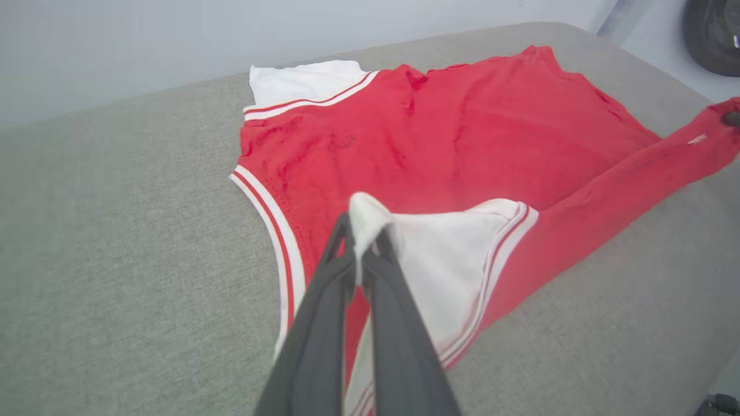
Q: Of point (461, 177) and point (191, 314), which sits deeper in the scene? Reply in plain English.
A: Point (461, 177) is further away.
Q: Which one is farther, camera-wise: point (112, 41) or point (89, 155)? Reply in plain English.
A: Probably point (112, 41).
Q: Which sits in front relative to the camera, point (61, 171) or point (220, 251)? Reply in plain English.
A: point (220, 251)
